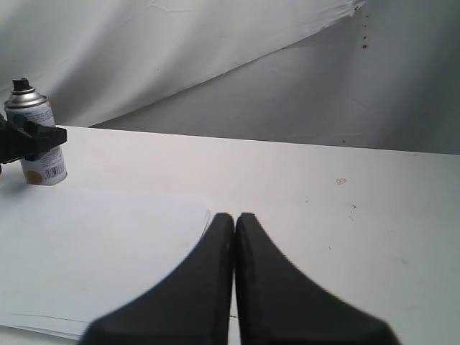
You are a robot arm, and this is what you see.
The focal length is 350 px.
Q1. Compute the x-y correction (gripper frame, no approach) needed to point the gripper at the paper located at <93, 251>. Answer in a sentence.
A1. To center the paper located at <93, 251> on the tool axis, the gripper moves 15.6 centimetres left and 17.2 centimetres down.

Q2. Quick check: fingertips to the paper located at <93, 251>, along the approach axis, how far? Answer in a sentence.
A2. The axial distance from the jaws to the paper located at <93, 251> is 25.1 centimetres.

